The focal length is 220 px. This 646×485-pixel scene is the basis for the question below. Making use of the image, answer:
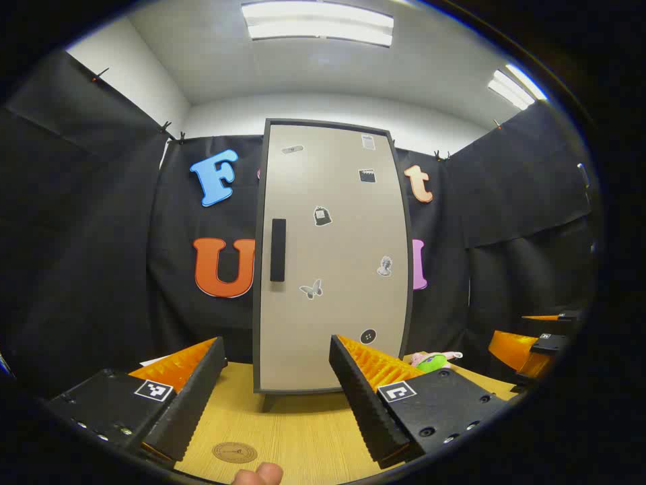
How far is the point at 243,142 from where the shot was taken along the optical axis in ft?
3.412

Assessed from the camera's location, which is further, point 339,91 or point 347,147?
point 339,91

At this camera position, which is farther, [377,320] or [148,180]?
[148,180]

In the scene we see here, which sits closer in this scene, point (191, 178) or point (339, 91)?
point (191, 178)

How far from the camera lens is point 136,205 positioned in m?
0.669

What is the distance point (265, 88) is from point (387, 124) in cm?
127.9

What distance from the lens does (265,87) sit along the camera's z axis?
5.209ft

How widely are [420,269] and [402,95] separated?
6.849 feet

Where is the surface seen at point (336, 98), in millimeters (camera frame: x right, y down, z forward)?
(223, -1638, 1716)

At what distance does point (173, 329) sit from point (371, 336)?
2.757 feet

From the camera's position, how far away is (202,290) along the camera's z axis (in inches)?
30.37

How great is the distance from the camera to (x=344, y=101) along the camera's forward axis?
1.715m

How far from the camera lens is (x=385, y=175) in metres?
0.544

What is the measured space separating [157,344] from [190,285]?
1.298 feet

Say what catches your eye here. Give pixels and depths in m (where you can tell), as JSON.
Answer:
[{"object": "round brown coaster", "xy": [234, 452]}, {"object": "tall beige cabinet", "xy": [333, 256], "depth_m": 0.477}, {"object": "black handle", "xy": [278, 250], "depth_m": 0.439}]

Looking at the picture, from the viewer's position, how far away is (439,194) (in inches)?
45.53

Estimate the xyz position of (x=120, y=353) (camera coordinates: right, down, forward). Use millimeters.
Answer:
(-776, 525, 454)

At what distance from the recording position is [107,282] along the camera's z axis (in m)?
0.490
